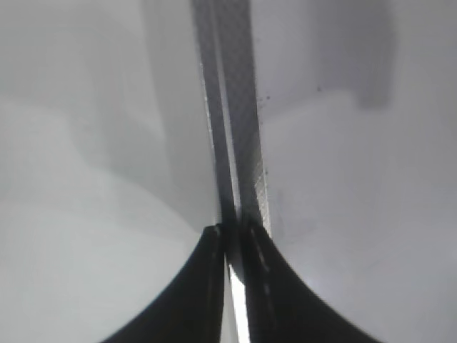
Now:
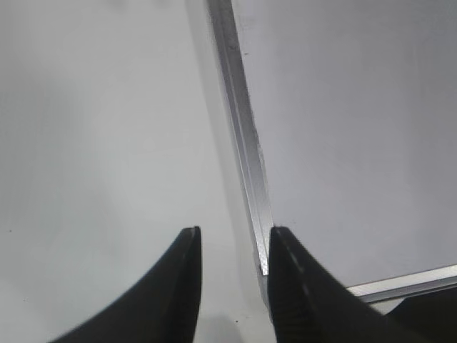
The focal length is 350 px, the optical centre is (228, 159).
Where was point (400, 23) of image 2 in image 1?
out of view
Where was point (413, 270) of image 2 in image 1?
out of view
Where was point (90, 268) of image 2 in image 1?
out of view
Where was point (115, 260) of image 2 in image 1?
out of view
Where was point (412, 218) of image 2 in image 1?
out of view
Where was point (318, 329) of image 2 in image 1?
on the gripper
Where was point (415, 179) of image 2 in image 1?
out of view
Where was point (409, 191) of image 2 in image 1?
out of view
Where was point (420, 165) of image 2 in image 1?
out of view
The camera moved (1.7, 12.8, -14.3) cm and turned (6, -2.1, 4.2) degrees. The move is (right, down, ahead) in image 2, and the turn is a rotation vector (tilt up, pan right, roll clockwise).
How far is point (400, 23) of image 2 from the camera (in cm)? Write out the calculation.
Same point in image 1: out of view, so can't triangulate
Depth ≈ 26.8 cm
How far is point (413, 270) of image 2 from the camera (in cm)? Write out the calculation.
Same point in image 1: out of view, so can't triangulate
Depth ≈ 30.5 cm
